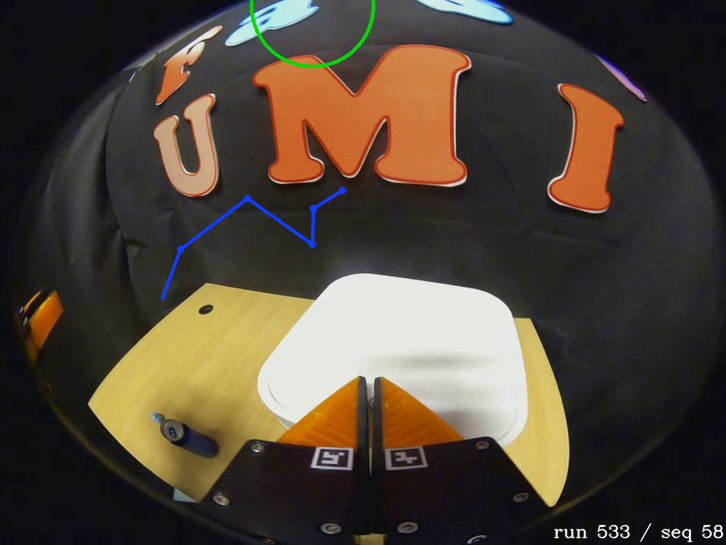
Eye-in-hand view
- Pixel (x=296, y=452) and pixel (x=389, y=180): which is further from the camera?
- Pixel (x=389, y=180).
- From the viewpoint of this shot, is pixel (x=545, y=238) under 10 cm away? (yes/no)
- No.
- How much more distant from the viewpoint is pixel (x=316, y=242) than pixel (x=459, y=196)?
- 15.9 cm.
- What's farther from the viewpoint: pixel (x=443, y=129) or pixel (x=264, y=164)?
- Pixel (x=264, y=164).
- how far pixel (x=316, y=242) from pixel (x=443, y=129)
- 35.4 cm.
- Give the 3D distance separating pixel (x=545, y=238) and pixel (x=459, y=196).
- 18.5 cm.
